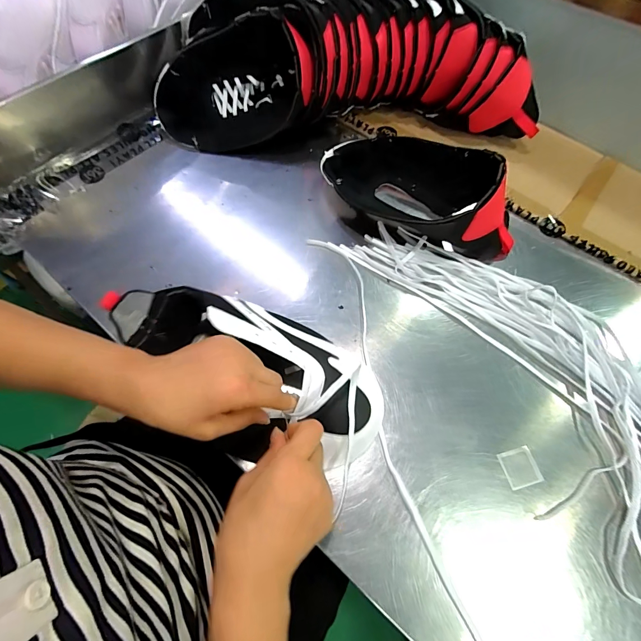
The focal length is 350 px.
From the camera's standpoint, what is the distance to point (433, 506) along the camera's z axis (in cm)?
33.4

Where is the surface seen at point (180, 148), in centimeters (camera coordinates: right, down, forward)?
(-22.6, -27.9, 56.7)

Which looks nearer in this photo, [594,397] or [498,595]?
[498,595]

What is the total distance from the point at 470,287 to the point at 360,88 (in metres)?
0.351

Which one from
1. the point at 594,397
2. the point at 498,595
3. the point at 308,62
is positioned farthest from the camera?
the point at 308,62

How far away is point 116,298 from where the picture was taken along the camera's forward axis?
0.319 meters

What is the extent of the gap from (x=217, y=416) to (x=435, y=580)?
237 millimetres

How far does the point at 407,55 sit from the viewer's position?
19.86 inches

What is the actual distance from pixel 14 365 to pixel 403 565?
354 mm

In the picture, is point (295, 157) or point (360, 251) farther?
point (295, 157)

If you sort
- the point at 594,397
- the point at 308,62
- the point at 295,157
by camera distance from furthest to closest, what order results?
the point at 295,157 > the point at 308,62 > the point at 594,397

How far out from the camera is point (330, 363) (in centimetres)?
35.5

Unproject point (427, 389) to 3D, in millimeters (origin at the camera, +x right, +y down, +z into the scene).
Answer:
(118, 77, 387)

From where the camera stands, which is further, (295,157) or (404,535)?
(295,157)

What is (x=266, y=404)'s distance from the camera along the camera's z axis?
292 millimetres

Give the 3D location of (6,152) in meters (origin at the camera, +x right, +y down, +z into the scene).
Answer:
(-0.417, -0.223, 0.464)

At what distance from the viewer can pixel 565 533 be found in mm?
329

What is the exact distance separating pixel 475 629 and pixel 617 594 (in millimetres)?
135

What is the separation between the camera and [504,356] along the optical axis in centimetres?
40.7

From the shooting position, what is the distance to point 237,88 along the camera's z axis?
569 mm

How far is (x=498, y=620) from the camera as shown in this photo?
0.959 feet

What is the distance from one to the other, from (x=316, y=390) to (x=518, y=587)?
0.810 ft

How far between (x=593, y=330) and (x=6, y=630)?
536 mm
